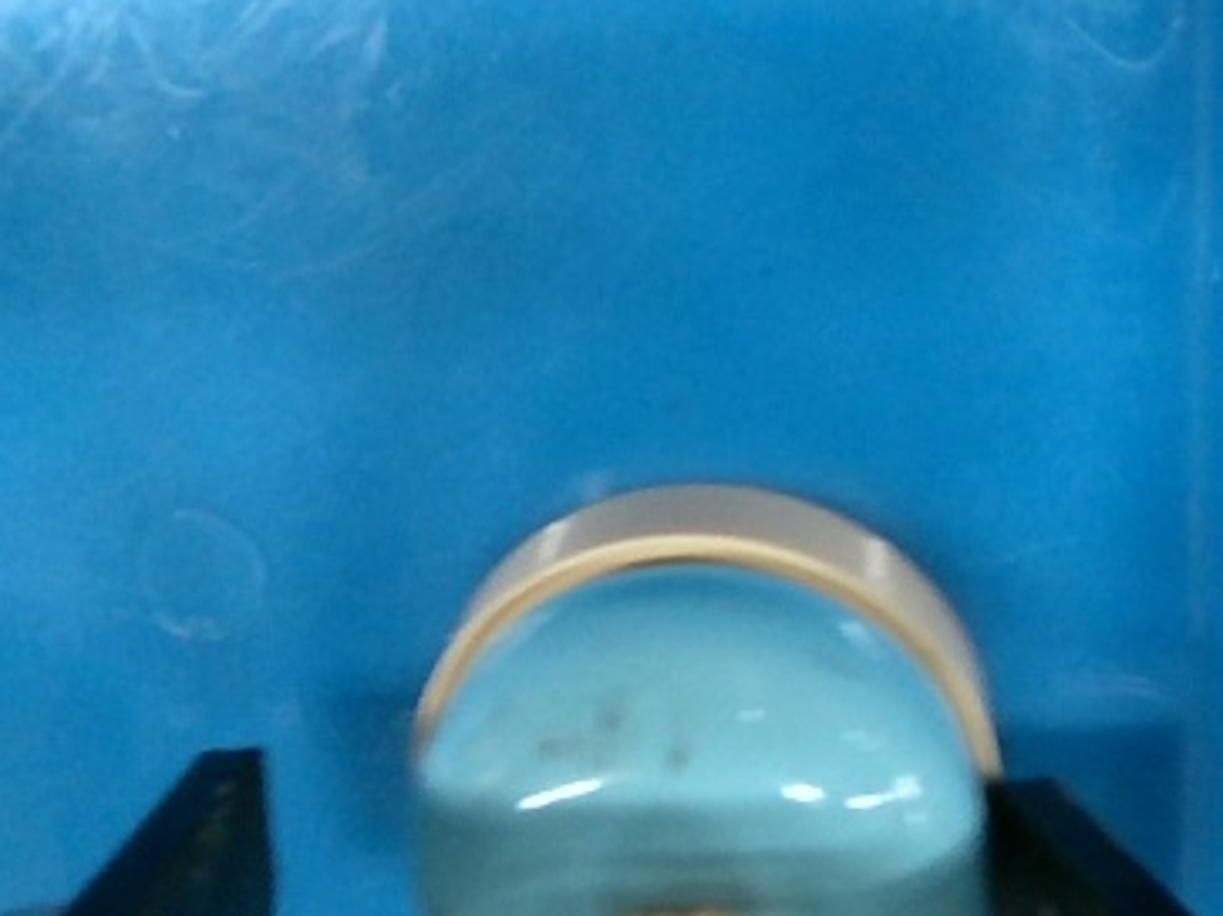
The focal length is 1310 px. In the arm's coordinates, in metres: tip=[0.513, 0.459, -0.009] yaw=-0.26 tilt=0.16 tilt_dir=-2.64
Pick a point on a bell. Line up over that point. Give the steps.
Bell: at (702, 820)
Where the gripper would land: (636, 772)
Error right in the picture ≈ 0.014 m
Error up in the picture ≈ 0.024 m, after correcting for the viewing angle (in raw pixels, the point is below the landing spot)
Picture right, in the arm's axes = (cos(yaw), sin(yaw)) = (cos(-0.26), sin(-0.26)) = (0.966, -0.257)
Picture up, in the arm's axes = (-sin(yaw), cos(yaw)) = (0.257, 0.966)
Move = error right * picture right + error up * picture up = 0.014 * (0.966, -0.257) + 0.024 * (0.257, 0.966) = (0.020, 0.020) m
New position = tip + move = (0.513, 0.459) + (0.020, 0.020) = (0.533, 0.479) m
Distance to move = sqrt(0.020^2 + 0.020^2) = 0.028 m
Lined up to begin with (within 0.02 m)? 0.028 >= 0.02, so no
